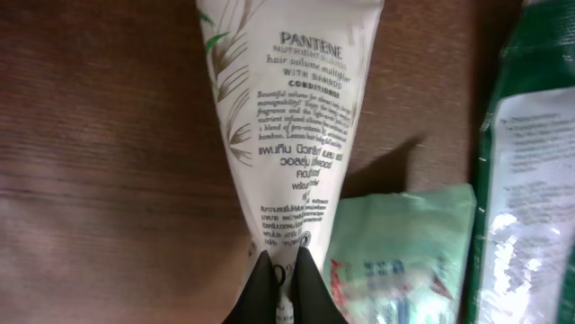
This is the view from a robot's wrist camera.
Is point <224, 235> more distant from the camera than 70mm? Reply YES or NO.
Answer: YES.
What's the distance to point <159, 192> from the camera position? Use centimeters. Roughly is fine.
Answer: About 14cm.
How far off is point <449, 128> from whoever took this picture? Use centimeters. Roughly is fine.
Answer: About 15cm.
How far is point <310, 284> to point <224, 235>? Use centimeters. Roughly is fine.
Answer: About 9cm.
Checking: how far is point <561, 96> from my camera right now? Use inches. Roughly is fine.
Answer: About 5in.
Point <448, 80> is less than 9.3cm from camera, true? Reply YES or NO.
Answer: NO.
